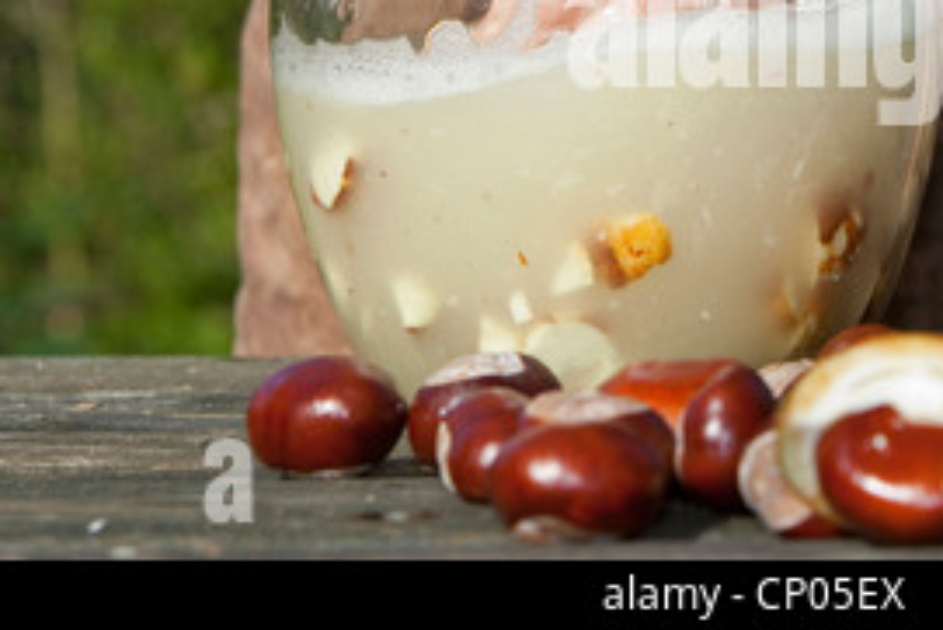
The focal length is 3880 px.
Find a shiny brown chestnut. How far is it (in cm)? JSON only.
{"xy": [913, 478], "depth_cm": 76.2}
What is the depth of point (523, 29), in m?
0.899
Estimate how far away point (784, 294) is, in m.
0.919
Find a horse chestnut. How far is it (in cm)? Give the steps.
Position in the image: (325, 415)
Edge pixels: (245, 422), (405, 408)
Apparent size = sqrt((405 - 245)^2 + (422 - 408)^2) = 161 px
True size: about 3.5 cm
Depth = focal length * true size / apparent size = 3880 * 3.5 / 161 = 84.3 cm
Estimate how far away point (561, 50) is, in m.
0.892
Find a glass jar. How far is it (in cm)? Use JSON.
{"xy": [607, 50], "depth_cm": 88.9}
